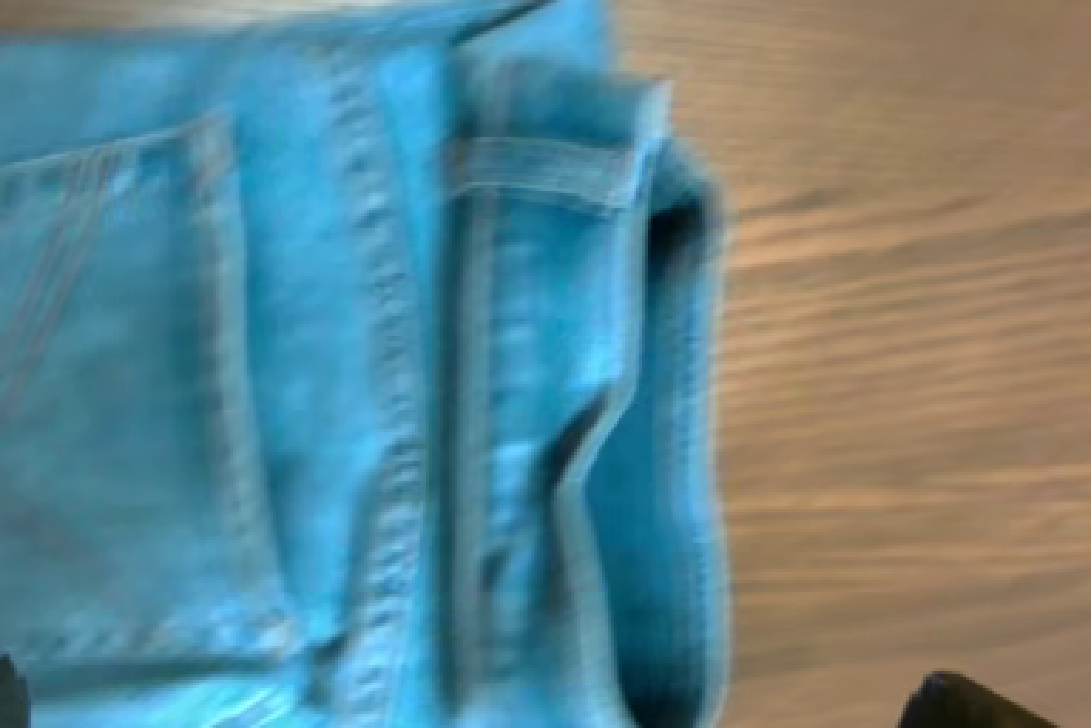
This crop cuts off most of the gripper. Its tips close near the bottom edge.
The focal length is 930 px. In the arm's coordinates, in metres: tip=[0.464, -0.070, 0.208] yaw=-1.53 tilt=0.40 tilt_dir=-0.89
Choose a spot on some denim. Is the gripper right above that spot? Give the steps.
Denim: at (228, 302)
Going straight down, the gripper lands at: (279, 392)
Gap right in the picture ≈ -0.011 m
Gap up in the picture ≈ 0.021 m
Picture right, in the arm's axes = (cos(yaw), sin(yaw)) = (cos(-1.53), sin(-1.53)) = (0.041, -0.999)
Picture up, in the arm's axes = (-sin(yaw), cos(yaw)) = (0.999, 0.041)
Move = gap right * picture right + gap up * picture up = -0.011 * (0.041, -0.999) + 0.021 * (0.999, 0.041) = (0.021, 0.012) m
Goal = tip + move = (0.464, -0.070) + (0.021, 0.012) = (0.485, -0.058) m
Length of the move = sqrt(0.021^2 + 0.012^2) = 0.024 m
Lined up (within 0.02 m)? 0.024 >= 0.02, so no
